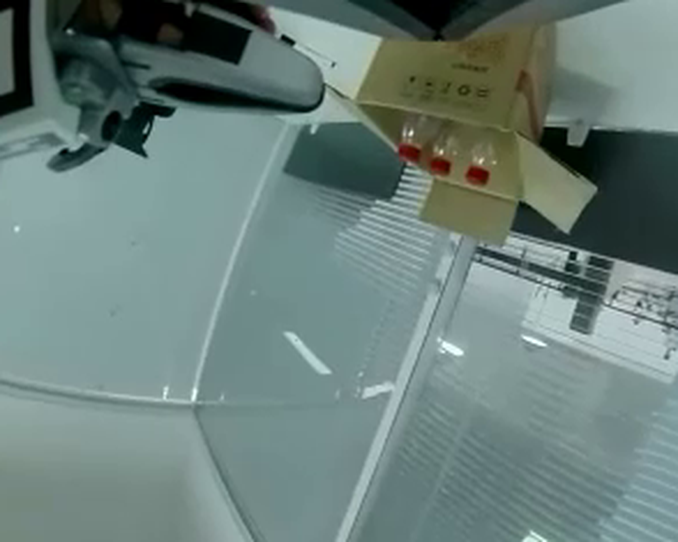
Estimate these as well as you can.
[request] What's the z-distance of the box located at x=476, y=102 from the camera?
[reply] The camera is 30 cm from the box located at x=476, y=102.
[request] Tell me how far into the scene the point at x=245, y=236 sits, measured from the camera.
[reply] Looks like 181 cm.
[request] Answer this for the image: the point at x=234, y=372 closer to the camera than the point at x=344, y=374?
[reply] No.
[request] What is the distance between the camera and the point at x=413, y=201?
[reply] It's about 91 cm away.
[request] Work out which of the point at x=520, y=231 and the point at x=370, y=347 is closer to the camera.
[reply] The point at x=520, y=231 is nearer.
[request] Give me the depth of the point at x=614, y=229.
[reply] The depth is 46 cm.
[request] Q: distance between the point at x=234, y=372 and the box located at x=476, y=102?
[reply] 158 cm
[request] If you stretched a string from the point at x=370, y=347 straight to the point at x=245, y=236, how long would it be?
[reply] About 109 cm, straight-line.
